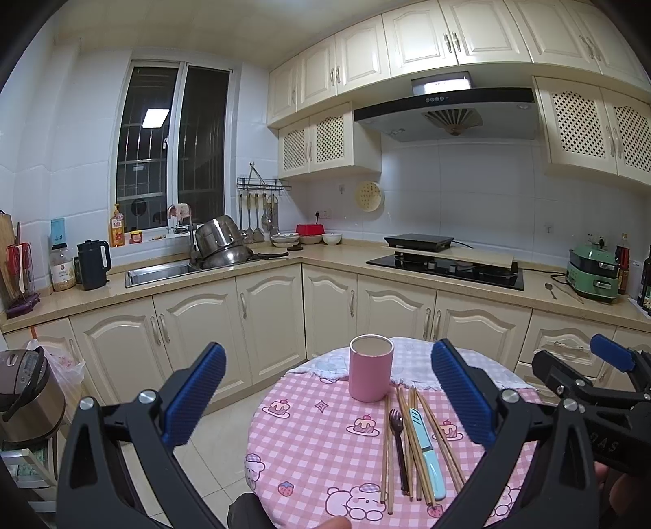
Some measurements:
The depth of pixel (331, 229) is 2.062m.
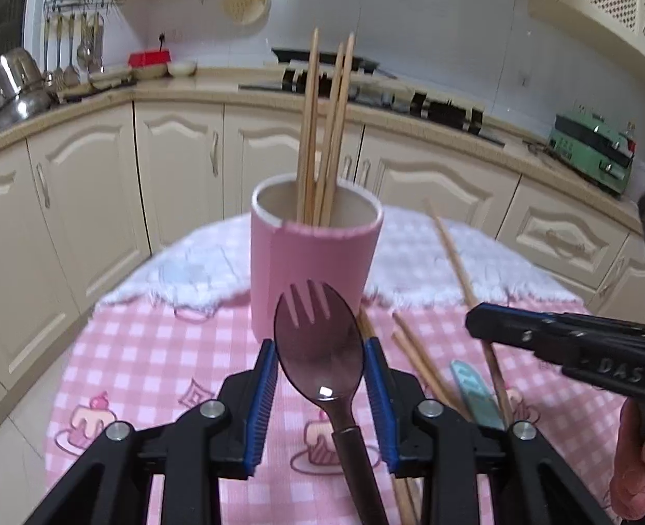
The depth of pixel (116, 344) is 0.205m.
